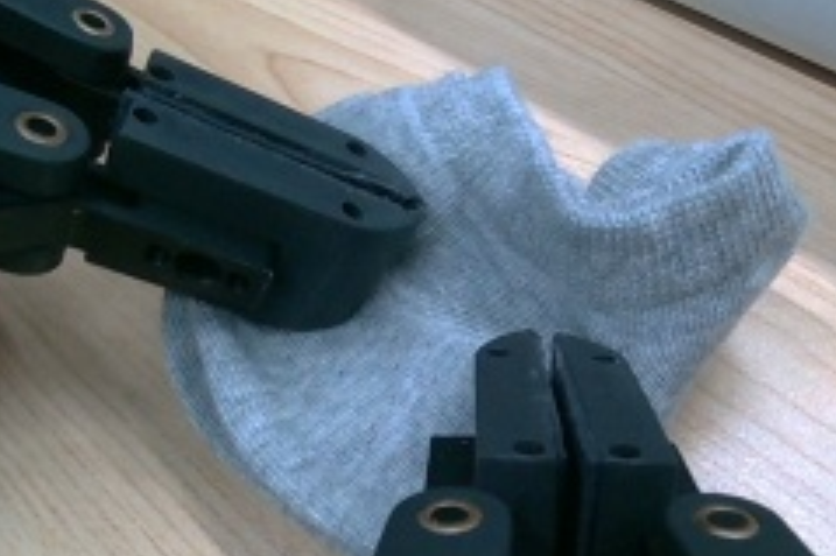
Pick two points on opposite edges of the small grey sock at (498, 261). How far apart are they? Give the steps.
Real size ≈ 8.0 cm
Edge pixels: (189, 409), (763, 135)
Apparent size = √((763 - 189)² + (409 - 135)²) = 636 px
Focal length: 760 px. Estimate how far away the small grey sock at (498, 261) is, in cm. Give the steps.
Depth = focal length × real size / apparent size = 760 × 8.0 / 636 = 9.6 cm
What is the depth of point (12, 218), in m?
0.084
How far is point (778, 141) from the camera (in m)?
0.151
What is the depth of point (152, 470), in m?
0.122
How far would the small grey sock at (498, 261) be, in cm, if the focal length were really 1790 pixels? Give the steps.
Depth = focal length × real size / apparent size = 1790 × 8.0 / 636 = 22.5 cm
